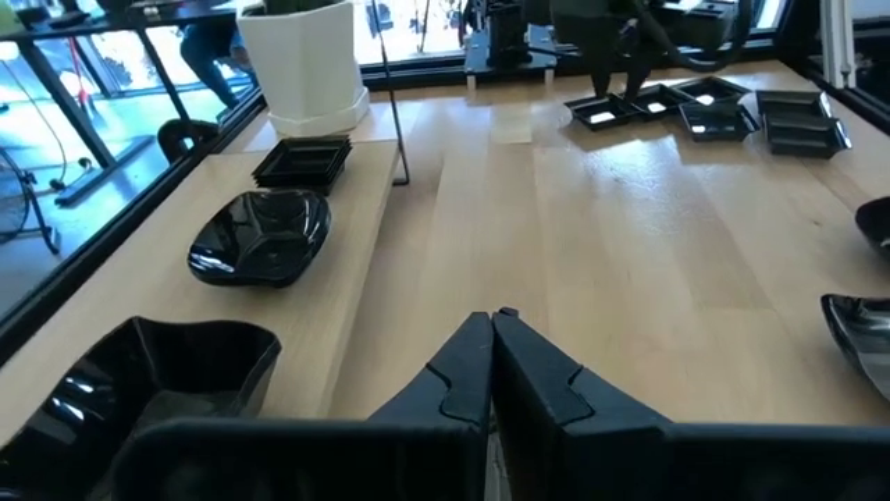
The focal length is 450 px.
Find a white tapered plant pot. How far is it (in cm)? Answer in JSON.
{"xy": [301, 49], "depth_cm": 49.3}
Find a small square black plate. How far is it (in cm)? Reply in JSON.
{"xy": [718, 123], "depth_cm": 45.8}
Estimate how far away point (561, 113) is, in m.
0.54
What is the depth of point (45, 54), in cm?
219.8
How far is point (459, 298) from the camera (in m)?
0.33
